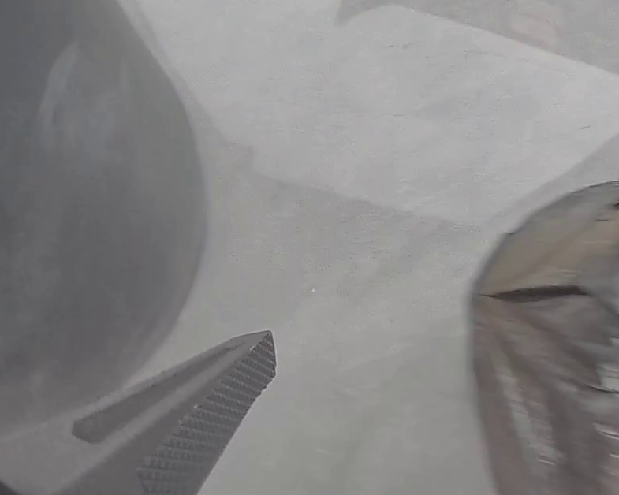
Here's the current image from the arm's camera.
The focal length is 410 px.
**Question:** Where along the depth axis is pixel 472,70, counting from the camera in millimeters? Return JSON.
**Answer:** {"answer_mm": 344}

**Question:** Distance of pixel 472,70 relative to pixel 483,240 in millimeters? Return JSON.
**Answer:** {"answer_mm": 167}

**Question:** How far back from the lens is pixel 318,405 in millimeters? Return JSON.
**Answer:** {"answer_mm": 331}

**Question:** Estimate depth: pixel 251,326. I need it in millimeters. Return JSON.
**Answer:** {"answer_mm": 345}

